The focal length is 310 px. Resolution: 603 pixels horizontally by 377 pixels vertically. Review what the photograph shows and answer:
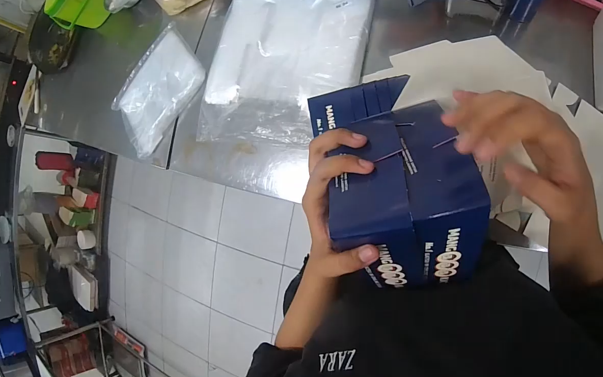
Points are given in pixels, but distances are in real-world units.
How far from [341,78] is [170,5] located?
51.9 centimetres

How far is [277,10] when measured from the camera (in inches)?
22.76

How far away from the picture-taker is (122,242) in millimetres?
1945

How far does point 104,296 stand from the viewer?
195.5 centimetres

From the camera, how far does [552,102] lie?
40.3 cm

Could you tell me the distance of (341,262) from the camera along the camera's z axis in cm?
23.0

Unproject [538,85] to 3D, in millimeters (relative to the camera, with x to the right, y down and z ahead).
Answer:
(398, -175, 399)

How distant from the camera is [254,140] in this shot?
0.60m

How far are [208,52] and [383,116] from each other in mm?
705

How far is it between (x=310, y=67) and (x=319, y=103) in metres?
0.15

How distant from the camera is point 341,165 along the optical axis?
9.14 inches

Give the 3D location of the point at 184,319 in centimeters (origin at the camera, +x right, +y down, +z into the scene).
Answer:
(-75.8, 81.2, 175.4)

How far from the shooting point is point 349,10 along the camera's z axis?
520 millimetres

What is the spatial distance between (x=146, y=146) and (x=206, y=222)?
105.1 centimetres

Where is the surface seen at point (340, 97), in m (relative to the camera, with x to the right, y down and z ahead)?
(0.052, -0.126, 0.423)

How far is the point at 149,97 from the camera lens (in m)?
0.69
